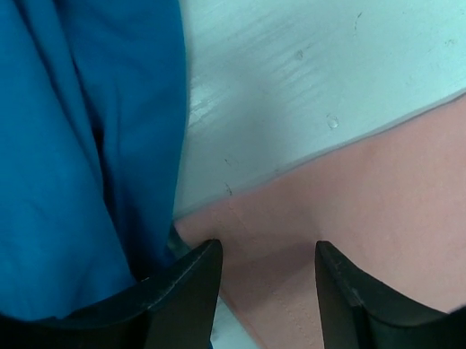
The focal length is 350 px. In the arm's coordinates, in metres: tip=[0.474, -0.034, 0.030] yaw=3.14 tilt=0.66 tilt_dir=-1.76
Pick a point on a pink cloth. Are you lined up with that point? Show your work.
Pink cloth: pixel (449, 205)
Where the gripper would land, going straight down: (267, 243)
Gap right in the picture ≈ 0.082 m
Gap up in the picture ≈ 0.015 m
Picture right, in the arm's axes = (cos(yaw), sin(yaw)) = (cos(3.14), sin(3.14)) = (-1.000, 0.002)
Picture up, in the arm's axes = (-sin(yaw), cos(yaw)) = (-0.002, -1.000)
Move = gap right · picture right + gap up · picture up = 0.082 · (-1.000, 0.002) + 0.015 · (-0.002, -1.000) = (-0.082, -0.015) m
Target = tip + move = (0.474, -0.034) + (-0.082, -0.015) = (0.392, -0.049) m
Length of the move = √((-0.082)² + (-0.015)²) = 0.083 m
Lined up (within 0.02 m)? 0.083 ≥ 0.02, so no
